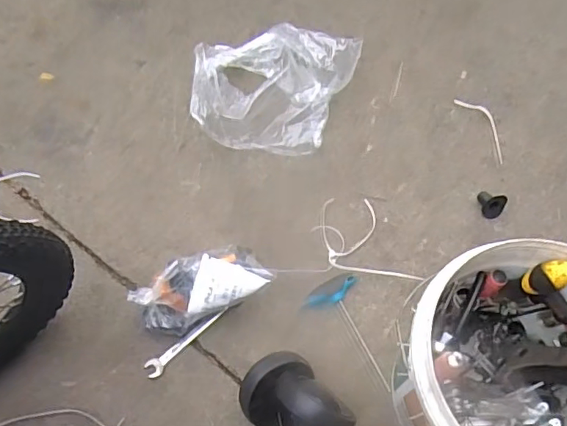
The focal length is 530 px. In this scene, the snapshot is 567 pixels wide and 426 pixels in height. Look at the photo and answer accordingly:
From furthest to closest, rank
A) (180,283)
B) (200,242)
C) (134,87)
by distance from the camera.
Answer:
(134,87), (200,242), (180,283)

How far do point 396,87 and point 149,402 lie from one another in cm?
70.1

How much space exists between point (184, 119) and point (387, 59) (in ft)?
1.354

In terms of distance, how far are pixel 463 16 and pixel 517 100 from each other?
0.233 m

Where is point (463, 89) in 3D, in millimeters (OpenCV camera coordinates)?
(345, -238, 1014)

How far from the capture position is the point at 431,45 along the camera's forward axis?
42.06 inches

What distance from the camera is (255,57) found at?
3.374 ft

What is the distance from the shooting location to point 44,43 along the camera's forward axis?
1037 mm

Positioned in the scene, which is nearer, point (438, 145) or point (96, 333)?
point (96, 333)

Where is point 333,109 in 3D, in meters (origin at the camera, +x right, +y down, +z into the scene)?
(0.093, -0.194, 0.986)

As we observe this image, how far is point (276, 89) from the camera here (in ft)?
3.138

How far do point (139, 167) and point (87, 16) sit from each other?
377mm

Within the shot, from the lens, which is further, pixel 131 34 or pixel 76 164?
pixel 131 34

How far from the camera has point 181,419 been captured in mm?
740

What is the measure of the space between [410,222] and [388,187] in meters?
0.073

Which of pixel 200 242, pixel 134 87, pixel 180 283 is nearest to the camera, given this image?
pixel 180 283

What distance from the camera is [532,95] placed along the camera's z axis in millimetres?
1013

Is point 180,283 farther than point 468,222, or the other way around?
point 468,222

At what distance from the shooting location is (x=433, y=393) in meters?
0.524

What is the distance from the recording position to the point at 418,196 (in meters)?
0.899

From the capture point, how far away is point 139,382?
765 millimetres

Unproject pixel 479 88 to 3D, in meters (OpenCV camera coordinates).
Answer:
(0.378, -0.240, 1.015)

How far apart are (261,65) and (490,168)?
1.547 feet
